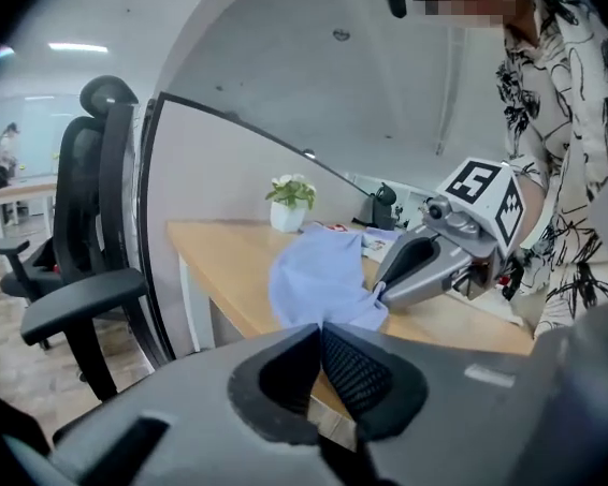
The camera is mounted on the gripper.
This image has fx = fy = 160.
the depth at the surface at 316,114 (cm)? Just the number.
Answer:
416.1
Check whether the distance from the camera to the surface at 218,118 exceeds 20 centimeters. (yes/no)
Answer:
yes
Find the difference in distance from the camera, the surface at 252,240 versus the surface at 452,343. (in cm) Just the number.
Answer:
17.1
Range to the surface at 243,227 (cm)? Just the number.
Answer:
36.1
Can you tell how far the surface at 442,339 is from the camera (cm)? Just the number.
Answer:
13.0
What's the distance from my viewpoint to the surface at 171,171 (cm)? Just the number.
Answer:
26.0
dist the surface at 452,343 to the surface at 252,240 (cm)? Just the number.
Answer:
33.9
